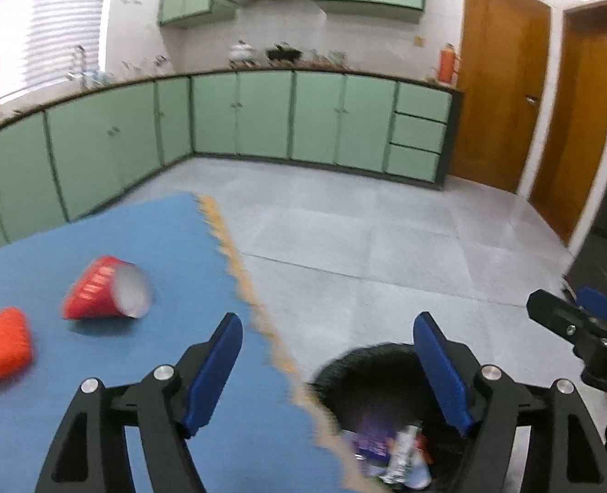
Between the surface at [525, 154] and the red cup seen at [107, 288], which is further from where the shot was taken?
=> the surface at [525, 154]
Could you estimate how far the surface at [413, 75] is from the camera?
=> 1948 mm
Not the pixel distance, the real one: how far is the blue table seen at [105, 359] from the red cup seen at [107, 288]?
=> 61 mm
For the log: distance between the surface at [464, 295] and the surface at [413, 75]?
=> 1949 mm
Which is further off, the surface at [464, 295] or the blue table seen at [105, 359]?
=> the surface at [464, 295]
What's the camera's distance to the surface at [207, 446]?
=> 138 mm
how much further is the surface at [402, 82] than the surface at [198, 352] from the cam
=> 1479 mm
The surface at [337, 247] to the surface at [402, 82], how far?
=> 1255 mm
